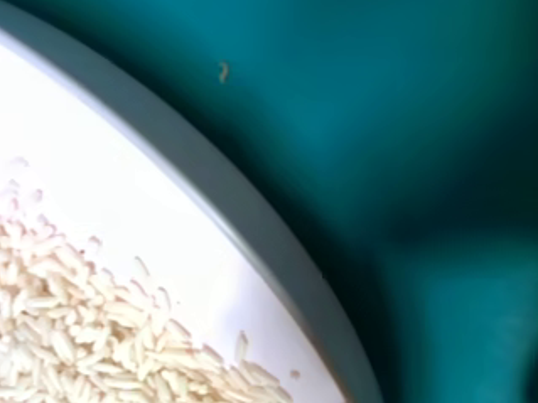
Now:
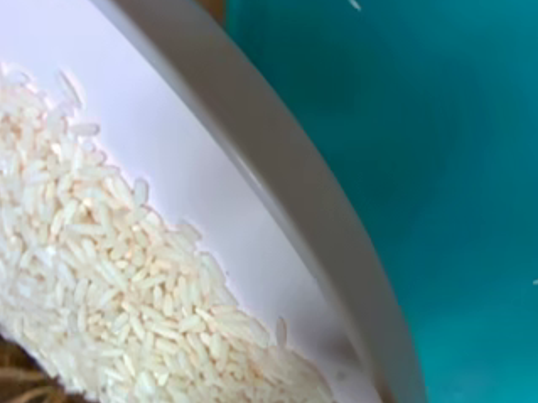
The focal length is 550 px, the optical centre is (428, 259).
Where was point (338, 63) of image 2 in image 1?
out of view
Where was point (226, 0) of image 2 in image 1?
out of view
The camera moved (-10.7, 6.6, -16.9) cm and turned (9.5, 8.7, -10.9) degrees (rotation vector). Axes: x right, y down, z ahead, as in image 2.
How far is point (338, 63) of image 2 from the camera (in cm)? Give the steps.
Same point in image 1: out of view, so can't triangulate
Depth ~ 27.5 cm
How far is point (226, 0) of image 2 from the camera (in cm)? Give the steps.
Same point in image 1: out of view, so can't triangulate
Depth ~ 27.1 cm
